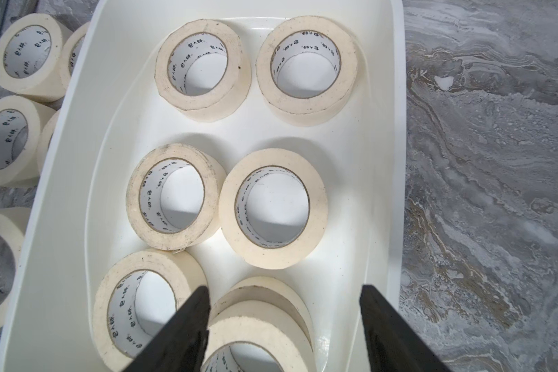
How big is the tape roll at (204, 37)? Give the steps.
Real span ≈ 12.8 cm
Edges: (166, 40), (244, 99)
Apparent span = √((244 - 166)² + (99 - 40)²) = 98 px
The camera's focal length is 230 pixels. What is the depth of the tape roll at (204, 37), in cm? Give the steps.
Distance = focal length · real span / apparent span = 230 · 12.8 / 98 = 30.0 cm
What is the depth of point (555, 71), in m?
0.277
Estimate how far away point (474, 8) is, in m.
0.302
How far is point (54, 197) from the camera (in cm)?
23.9
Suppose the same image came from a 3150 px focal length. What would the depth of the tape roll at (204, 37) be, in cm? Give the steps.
Distance = focal length · real span / apparent span = 3150 · 12.8 / 98 = 411.4 cm
